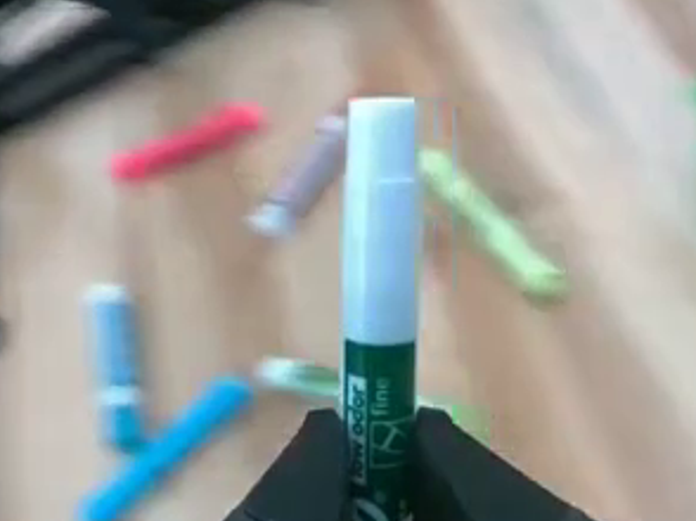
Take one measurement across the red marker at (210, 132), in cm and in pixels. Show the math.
Real size ≈ 12.0 cm
Edges: (117, 176), (261, 109)
Size in pixels = √((261 - 117)² + (176 - 109)²) = 159 px
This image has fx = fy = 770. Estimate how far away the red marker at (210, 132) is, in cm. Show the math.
Depth = focal length · real size / size in pixels = 770 · 12.0 / 159 = 58.1 cm
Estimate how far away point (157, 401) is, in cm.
47.6
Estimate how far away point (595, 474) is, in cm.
35.5
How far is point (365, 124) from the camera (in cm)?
9.2
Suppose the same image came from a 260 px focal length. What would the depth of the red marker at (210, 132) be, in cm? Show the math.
Depth = focal length · real size / size in pixels = 260 · 12.0 / 159 = 19.6 cm
